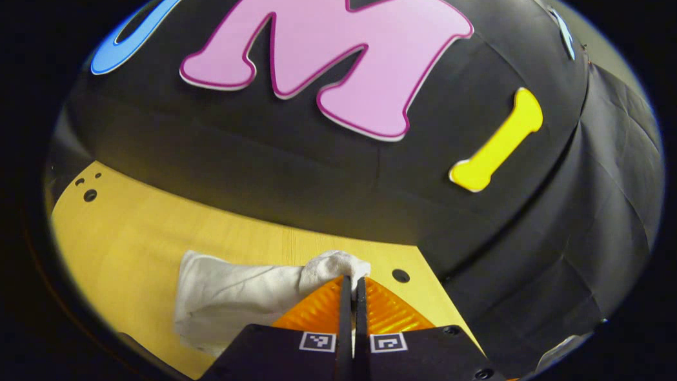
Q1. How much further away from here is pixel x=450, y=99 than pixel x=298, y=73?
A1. 4.6 cm

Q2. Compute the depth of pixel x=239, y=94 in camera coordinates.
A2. 23.9 cm

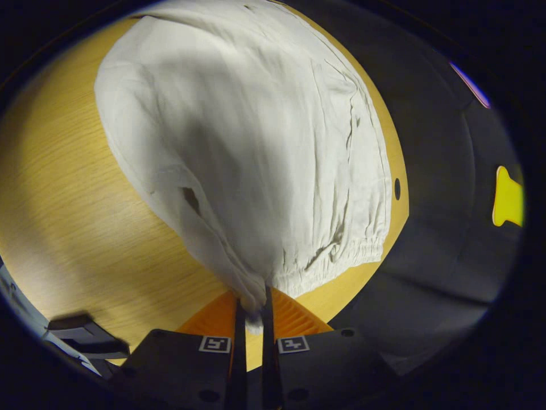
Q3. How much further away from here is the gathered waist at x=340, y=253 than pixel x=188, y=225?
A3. 9.6 cm

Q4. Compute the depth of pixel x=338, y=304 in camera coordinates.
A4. 23.8 cm

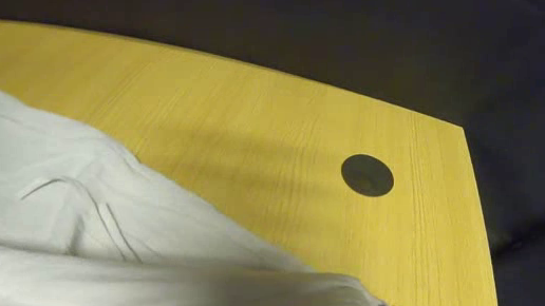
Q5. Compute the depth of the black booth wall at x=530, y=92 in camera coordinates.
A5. 28.7 cm

